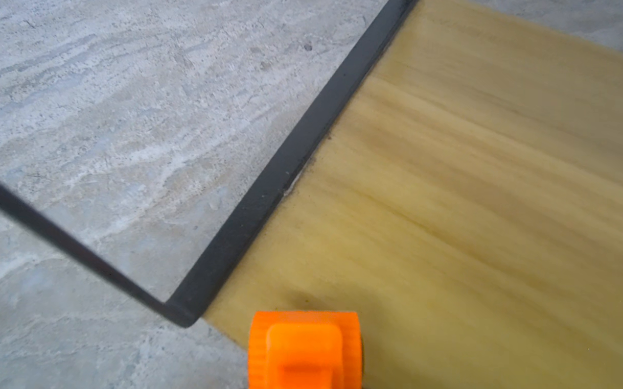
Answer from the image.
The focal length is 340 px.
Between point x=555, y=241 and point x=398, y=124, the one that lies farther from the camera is point x=398, y=124.
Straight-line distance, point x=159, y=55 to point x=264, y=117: 0.074m.
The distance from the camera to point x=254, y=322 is 0.089m.
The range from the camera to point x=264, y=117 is 0.169m.
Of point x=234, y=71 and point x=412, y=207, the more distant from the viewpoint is point x=234, y=71.
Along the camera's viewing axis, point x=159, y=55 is 0.192m out.
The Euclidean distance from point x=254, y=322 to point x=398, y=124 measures 0.101m.
